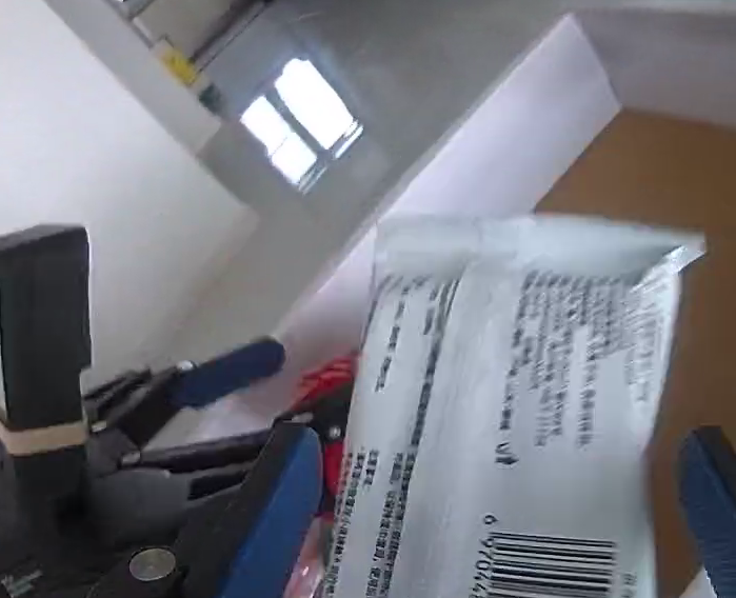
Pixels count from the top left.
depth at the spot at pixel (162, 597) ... 7.6 cm.
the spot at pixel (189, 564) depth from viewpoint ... 8.4 cm.
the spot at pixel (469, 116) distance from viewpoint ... 40.9 cm.
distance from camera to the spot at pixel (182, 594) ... 7.9 cm.
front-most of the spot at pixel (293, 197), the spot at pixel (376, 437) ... The spot at pixel (376, 437).
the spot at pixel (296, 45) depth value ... 353.0 cm.
